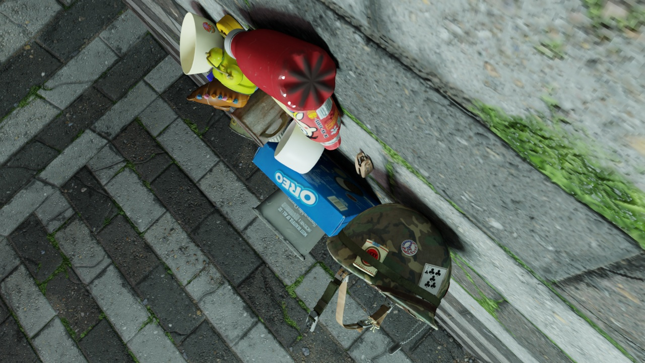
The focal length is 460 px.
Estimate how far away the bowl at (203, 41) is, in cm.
92.4
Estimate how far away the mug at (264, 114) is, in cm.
89.0
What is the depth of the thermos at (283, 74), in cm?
58.4
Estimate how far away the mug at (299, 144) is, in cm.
88.5
